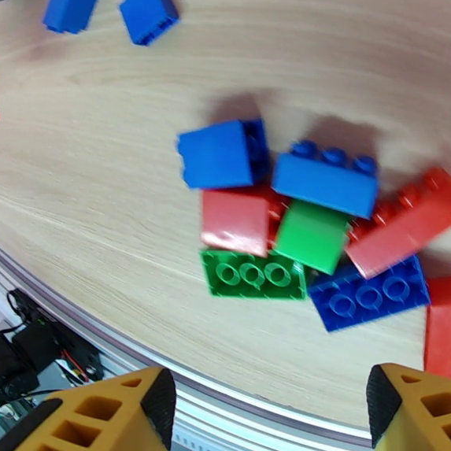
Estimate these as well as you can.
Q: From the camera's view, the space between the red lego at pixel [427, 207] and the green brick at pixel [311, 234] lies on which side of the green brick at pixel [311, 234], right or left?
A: Right.
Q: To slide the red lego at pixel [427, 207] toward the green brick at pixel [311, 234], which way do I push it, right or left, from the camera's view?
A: Left.
